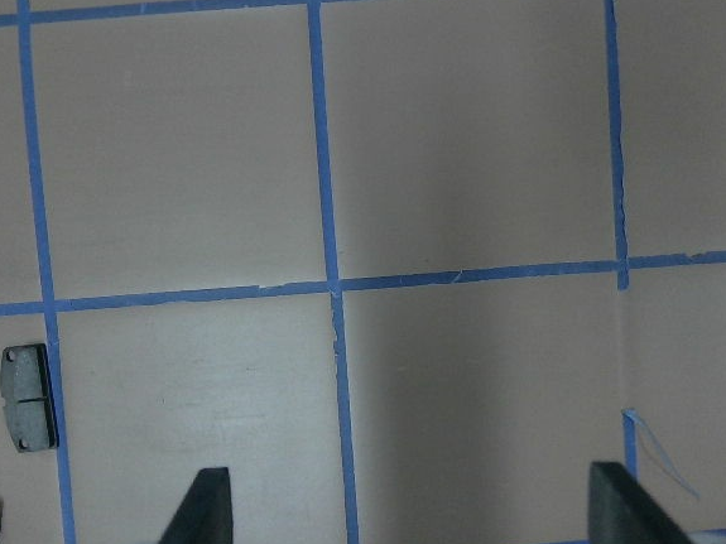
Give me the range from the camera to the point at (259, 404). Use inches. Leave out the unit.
19.4

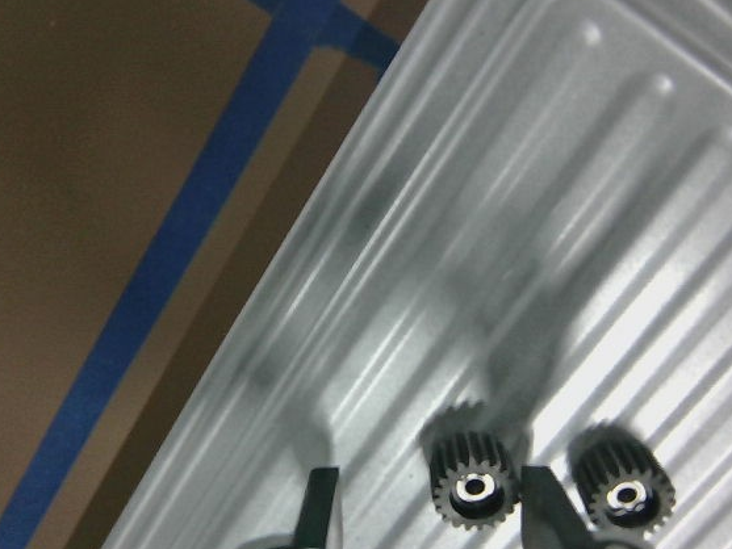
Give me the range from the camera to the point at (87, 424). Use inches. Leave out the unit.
6.3

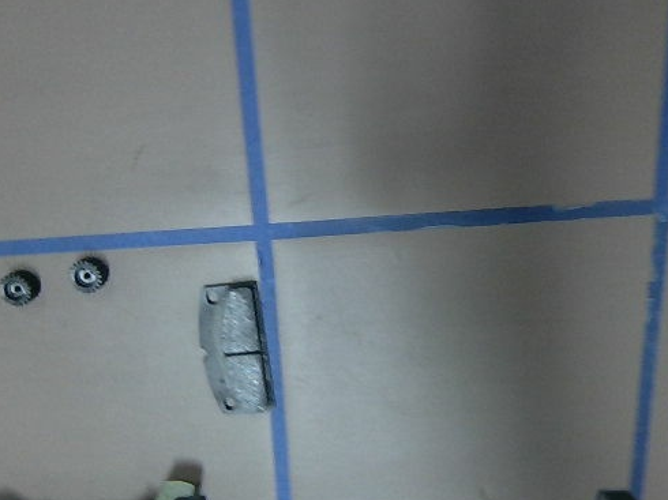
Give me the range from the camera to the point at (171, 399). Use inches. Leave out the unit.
16.4

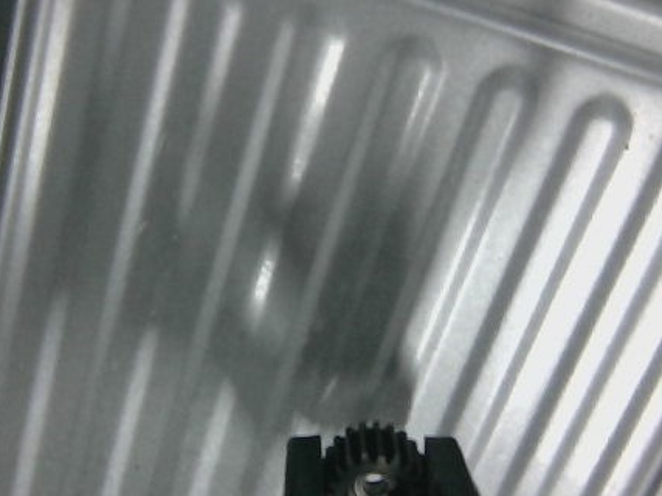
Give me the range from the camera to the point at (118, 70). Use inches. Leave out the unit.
5.3

